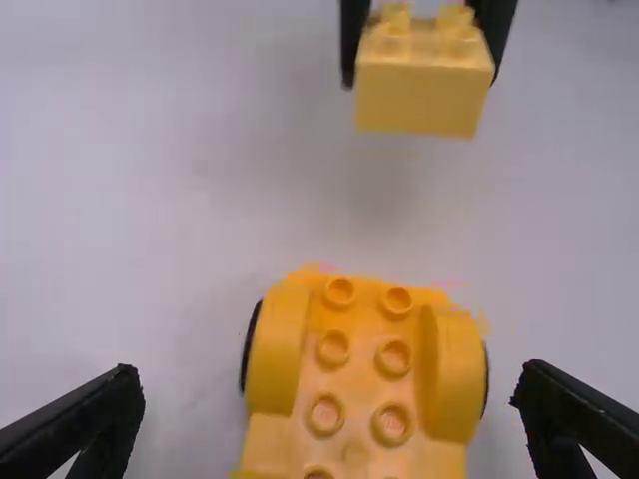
the yellow block at (424, 74) lateral offset from jaws - right: 0.022 m
tool tip to the yellow block at (424, 74) along axis - 0.030 m
